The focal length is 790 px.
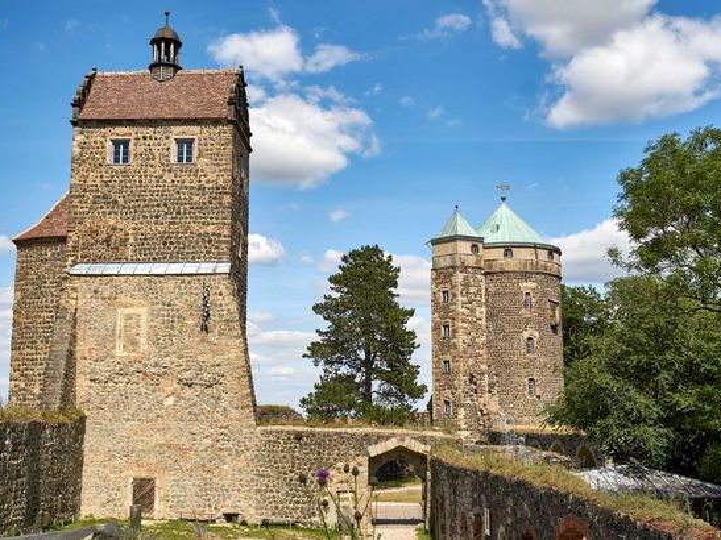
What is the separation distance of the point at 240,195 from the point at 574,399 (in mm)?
12637

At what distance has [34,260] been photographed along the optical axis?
25.3 meters

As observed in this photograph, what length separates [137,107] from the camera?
2511cm

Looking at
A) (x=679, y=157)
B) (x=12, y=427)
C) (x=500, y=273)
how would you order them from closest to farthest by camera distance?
(x=12, y=427), (x=679, y=157), (x=500, y=273)

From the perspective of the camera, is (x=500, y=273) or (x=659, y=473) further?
(x=500, y=273)

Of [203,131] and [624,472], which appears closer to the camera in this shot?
[624,472]

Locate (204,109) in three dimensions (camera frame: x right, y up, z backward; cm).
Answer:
(-492, 507, -2494)

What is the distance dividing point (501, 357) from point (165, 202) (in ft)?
80.8

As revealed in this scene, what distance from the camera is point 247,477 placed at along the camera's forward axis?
76.4ft

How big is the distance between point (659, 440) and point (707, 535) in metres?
17.0

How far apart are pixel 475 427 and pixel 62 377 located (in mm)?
24360

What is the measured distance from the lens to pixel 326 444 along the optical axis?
23707mm

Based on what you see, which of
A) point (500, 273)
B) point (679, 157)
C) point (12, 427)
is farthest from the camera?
point (500, 273)

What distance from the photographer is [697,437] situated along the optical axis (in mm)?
23809

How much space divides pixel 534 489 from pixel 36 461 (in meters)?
13.3

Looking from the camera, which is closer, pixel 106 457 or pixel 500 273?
pixel 106 457

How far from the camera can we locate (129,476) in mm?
23255

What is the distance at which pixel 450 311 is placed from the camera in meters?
42.8

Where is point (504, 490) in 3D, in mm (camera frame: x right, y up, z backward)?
(2453, -3770, -13526)

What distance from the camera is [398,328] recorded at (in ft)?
130

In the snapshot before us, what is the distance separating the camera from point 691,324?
24608 mm

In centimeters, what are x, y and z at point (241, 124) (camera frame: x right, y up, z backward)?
(-391, 480, -2598)

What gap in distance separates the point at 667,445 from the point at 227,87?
17.4 meters
